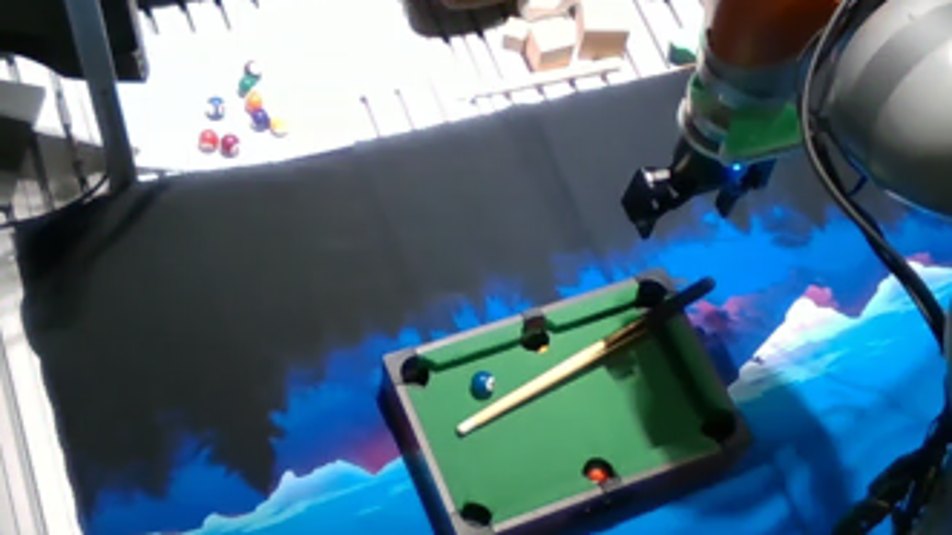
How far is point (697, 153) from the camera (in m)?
1.197
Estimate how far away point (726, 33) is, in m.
1.042
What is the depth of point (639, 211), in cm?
126.5
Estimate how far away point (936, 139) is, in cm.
83.2
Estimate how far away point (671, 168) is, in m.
1.245
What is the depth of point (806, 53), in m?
1.029
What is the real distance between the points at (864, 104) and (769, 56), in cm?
17.8
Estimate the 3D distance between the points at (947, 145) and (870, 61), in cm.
8.4
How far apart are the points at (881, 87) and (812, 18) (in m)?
0.151
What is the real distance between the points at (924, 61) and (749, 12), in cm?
19.4
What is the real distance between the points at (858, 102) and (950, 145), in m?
0.077
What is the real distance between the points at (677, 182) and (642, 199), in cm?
3.6
